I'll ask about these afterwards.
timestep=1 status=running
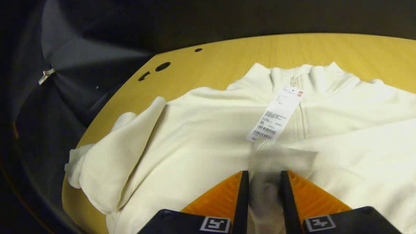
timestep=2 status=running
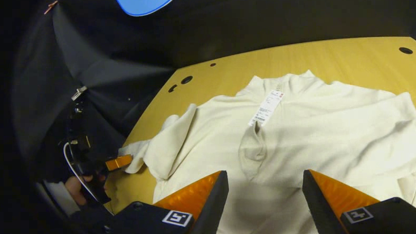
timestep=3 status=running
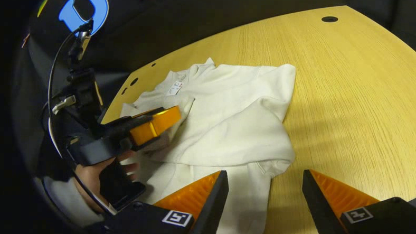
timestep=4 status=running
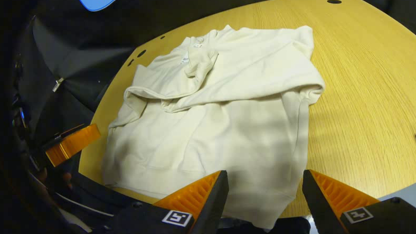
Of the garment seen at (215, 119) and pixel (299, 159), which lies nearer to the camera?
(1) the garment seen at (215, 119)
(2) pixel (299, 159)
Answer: (2)
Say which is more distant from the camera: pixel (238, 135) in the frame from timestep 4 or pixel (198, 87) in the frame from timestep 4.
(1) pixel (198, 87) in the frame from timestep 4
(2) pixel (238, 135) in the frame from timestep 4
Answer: (1)
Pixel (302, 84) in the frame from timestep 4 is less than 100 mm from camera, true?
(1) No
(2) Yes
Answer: (1)
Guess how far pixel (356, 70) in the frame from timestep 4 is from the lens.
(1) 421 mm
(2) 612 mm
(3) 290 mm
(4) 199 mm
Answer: (4)
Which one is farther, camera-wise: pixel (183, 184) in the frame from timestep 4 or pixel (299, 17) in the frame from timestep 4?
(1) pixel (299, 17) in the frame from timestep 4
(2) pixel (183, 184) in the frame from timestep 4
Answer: (1)
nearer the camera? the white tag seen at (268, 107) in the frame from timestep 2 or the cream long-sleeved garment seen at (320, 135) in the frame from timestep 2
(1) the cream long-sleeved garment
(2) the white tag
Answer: (1)
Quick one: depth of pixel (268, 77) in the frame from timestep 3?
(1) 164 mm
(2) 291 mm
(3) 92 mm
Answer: (2)
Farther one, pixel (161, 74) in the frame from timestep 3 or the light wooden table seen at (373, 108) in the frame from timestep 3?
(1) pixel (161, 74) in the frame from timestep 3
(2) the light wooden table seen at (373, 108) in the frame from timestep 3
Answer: (1)
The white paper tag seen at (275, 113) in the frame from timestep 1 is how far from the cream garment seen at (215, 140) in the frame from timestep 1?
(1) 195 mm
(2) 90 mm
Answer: (2)
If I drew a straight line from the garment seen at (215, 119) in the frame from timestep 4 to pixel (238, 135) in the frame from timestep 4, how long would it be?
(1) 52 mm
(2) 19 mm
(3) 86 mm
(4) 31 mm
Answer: (1)
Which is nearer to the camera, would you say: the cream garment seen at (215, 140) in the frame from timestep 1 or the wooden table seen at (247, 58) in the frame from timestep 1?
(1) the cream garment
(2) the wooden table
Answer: (1)
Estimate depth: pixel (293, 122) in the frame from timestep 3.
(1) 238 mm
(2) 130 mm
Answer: (1)
